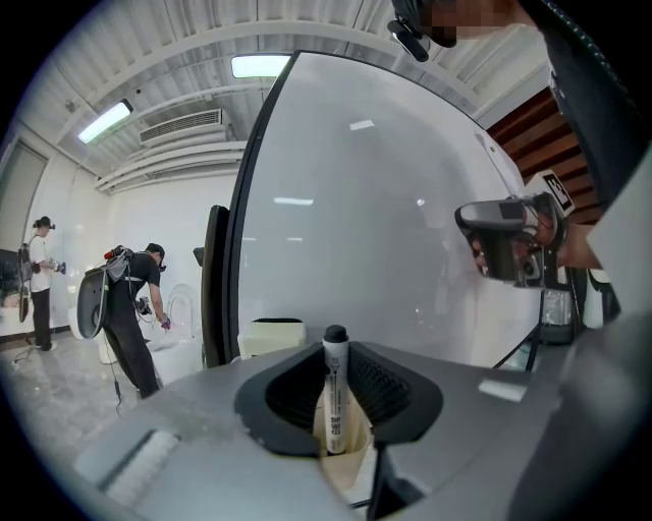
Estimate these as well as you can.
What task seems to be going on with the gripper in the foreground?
Picking up or placing a marker

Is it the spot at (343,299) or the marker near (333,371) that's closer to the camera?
The marker near (333,371)

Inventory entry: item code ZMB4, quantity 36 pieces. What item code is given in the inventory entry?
ZMB4

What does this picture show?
A fisheye view of a gripper around an upright white marker with a black cap, in front of a large glossy white board, with people working in a white room behind.

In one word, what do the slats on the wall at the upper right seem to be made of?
Wood

